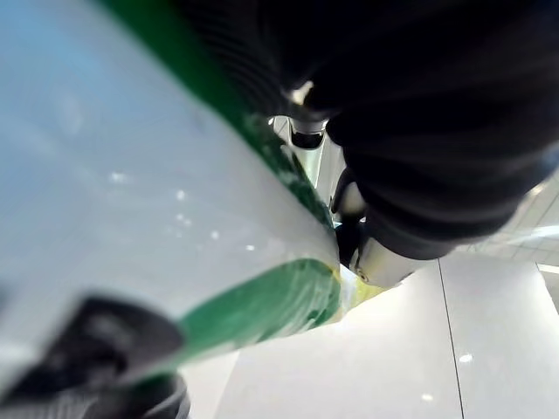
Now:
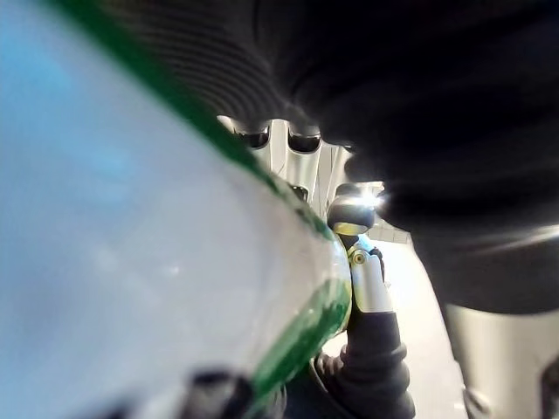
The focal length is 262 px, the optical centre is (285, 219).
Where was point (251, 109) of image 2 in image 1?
on the gripper
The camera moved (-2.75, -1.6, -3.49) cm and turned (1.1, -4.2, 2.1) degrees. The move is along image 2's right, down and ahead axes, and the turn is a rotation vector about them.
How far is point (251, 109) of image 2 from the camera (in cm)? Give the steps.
In image 1: it moves with the camera, so can't triangulate
Estimated depth: about 8.8 cm
